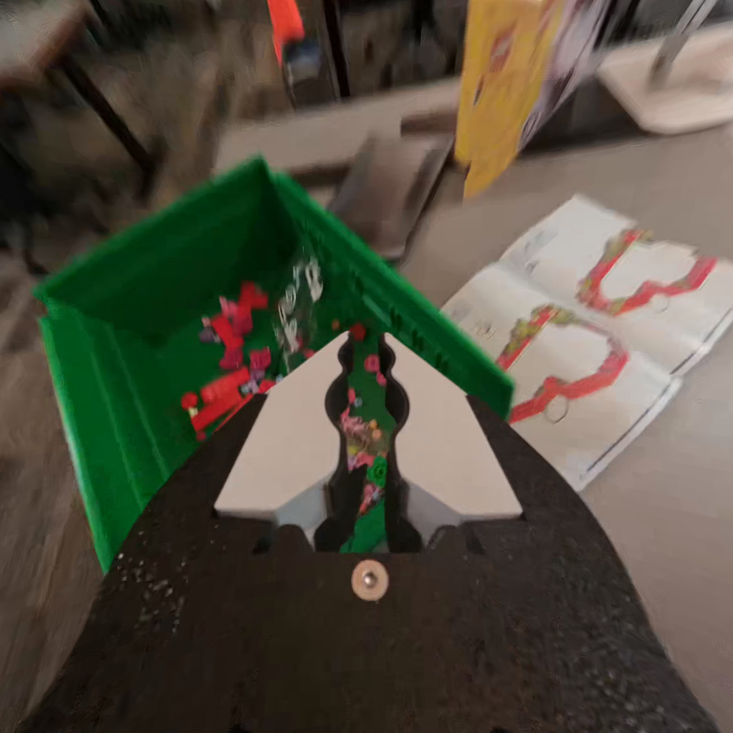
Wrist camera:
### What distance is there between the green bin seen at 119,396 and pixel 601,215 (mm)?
458

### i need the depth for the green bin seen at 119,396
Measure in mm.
228

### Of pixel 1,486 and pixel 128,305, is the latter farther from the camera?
no

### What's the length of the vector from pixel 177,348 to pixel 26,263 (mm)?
2153

